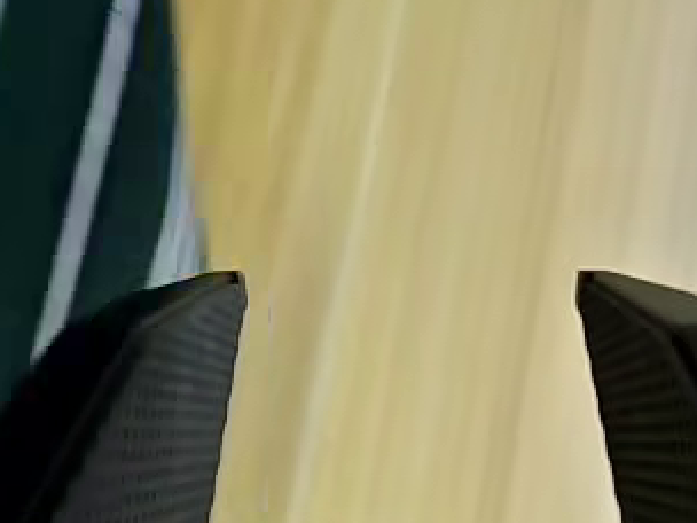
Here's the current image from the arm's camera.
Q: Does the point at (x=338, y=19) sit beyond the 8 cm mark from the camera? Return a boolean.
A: True
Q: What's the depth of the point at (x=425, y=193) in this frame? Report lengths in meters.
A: Around 0.206 m.
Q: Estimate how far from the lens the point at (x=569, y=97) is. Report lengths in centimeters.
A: The point at (x=569, y=97) sits about 28.7 cm away.
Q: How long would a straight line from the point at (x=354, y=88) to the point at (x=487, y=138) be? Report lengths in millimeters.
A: It's about 74 mm.
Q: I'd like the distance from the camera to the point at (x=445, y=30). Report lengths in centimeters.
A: Close to 20.6 cm.
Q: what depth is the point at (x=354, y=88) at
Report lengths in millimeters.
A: About 175 mm from the camera.
